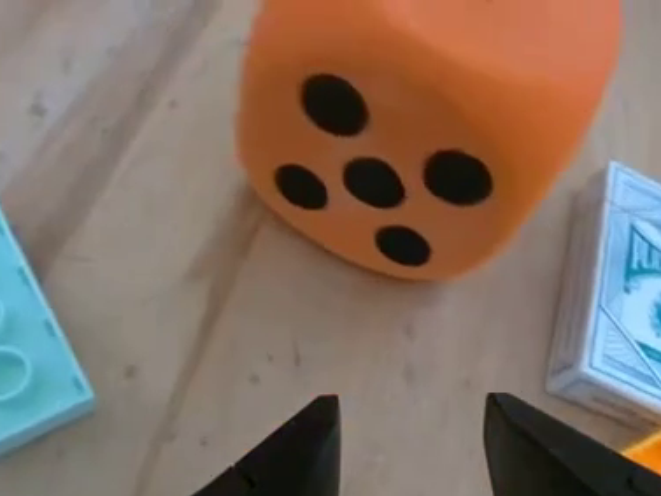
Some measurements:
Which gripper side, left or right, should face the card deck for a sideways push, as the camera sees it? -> right
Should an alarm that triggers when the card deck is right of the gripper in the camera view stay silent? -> no
